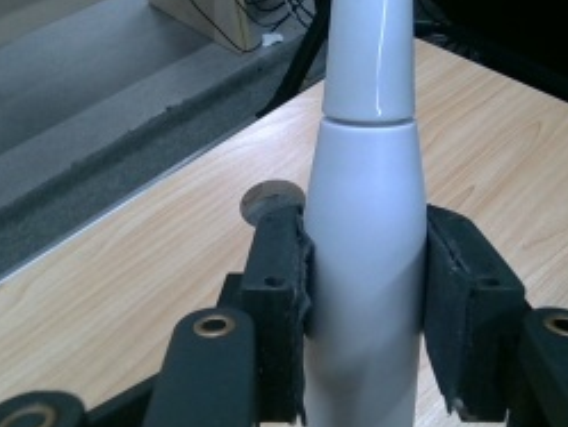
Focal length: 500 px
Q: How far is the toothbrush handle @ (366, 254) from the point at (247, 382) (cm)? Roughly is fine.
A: Somewhere around 4 centimetres.
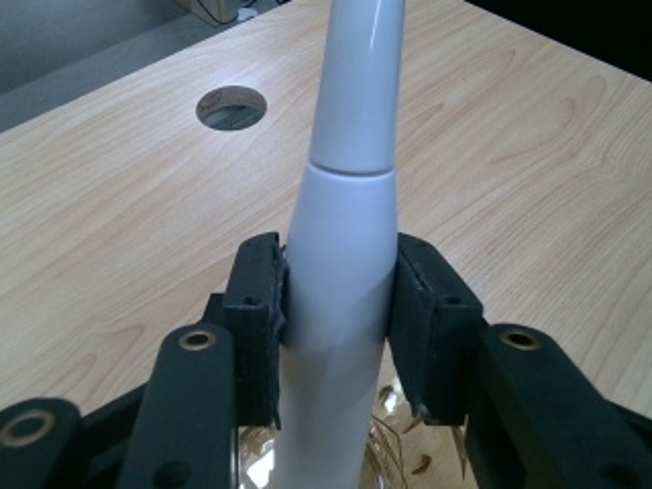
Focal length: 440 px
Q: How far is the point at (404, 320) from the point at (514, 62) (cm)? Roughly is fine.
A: Somewhere around 34 centimetres.
